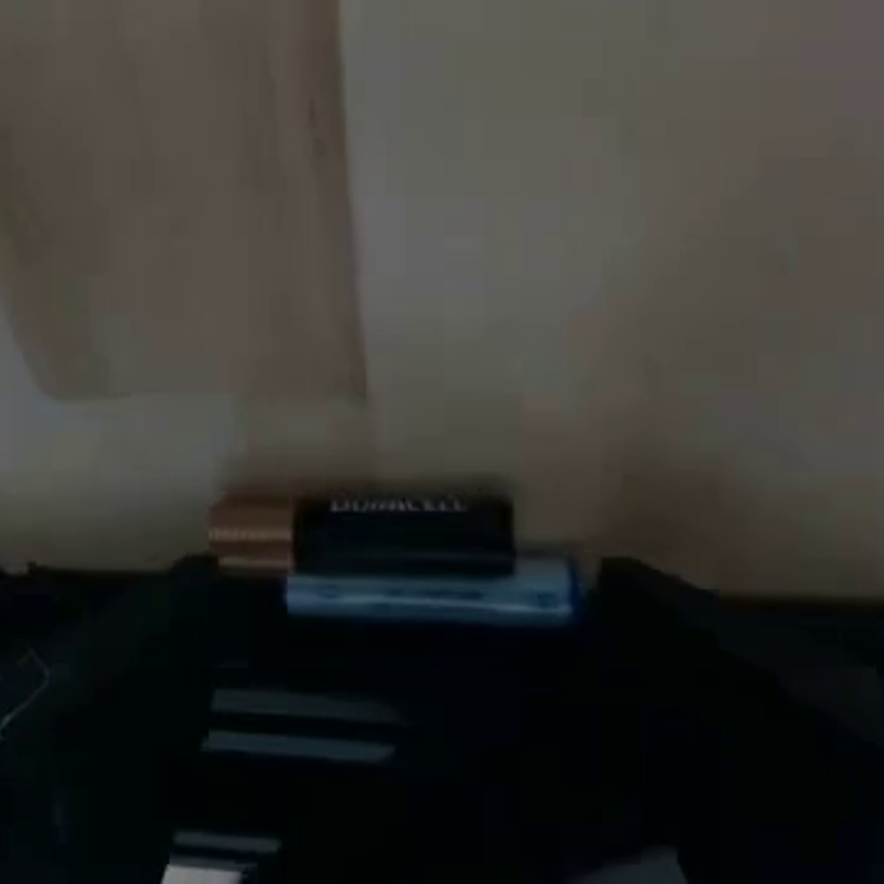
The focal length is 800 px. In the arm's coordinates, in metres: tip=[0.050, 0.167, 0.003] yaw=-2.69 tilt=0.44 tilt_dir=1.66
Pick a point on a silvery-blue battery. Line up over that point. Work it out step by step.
Silvery-blue battery: pixel (531, 600)
Spot straight below the gripper: (411, 584)
Offset right in the picture: about 0.017 m
Offset up in the picture: about 0.000 m
Picture right, in the arm's axes = (cos(yaw), sin(yaw)) = (cos(-2.69), sin(-2.69)) = (-0.900, -0.436)
Picture up, in the arm's axes = (-sin(yaw), cos(yaw)) = (0.436, -0.900)
Move = offset right * picture right + offset up * picture up = 0.017 * (-0.900, -0.436) + 0.000 * (0.436, -0.900) = (-0.015, -0.007) m
Target = tip + move = (0.050, 0.167) + (-0.015, -0.007) = (0.035, 0.160) m
Distance to move = sqrt((-0.015)^2 + (-0.007)^2) = 0.017 m
Lined up before the move (within 0.02 m)? 0.017 < 0.02, so yes
